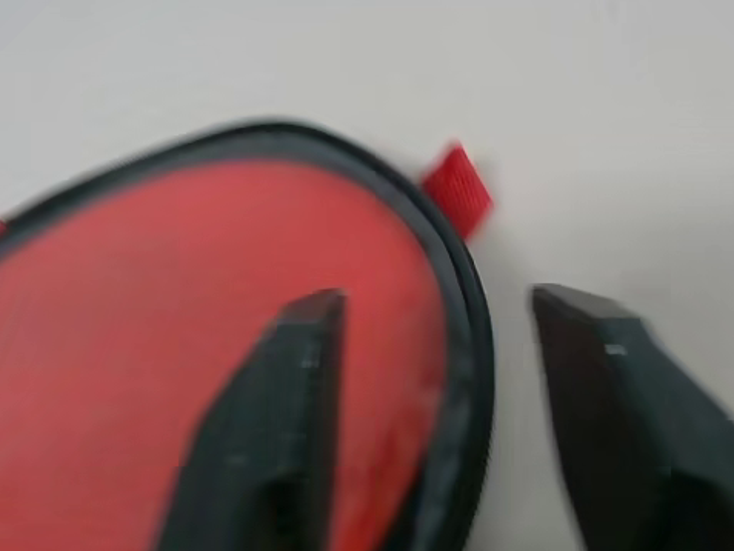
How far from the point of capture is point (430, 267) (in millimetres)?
136

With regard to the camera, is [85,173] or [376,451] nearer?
[376,451]

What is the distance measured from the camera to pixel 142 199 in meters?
0.19

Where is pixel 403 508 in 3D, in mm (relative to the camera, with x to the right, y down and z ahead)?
(7, 42, 111)

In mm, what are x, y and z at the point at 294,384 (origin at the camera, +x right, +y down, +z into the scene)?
(-8, 12, 70)

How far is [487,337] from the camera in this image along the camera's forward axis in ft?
0.41

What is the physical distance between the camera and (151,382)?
0.15 meters

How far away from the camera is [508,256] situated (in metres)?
0.17

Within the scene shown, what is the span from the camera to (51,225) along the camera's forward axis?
201 mm

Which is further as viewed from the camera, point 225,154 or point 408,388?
point 225,154

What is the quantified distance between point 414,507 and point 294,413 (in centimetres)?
5.4

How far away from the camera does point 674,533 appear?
67mm

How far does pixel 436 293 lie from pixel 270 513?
0.08 m

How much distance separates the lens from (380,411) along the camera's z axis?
4.79 inches

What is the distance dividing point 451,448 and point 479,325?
26mm

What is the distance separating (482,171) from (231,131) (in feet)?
0.27

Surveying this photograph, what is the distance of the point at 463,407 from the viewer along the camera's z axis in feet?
0.38

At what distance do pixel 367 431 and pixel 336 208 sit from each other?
61 mm

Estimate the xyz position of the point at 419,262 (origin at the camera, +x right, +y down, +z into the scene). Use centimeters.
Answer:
(1.2, -0.3, 13.8)

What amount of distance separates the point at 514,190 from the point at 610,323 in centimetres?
10.5
